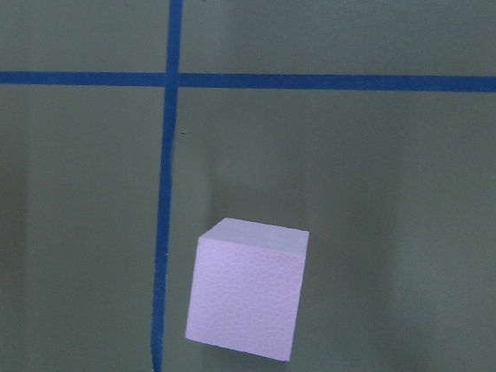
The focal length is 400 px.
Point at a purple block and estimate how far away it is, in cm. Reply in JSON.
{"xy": [250, 264], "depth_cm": 22.5}
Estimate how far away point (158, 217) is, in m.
0.303
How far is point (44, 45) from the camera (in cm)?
31.5
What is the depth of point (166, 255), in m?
0.303
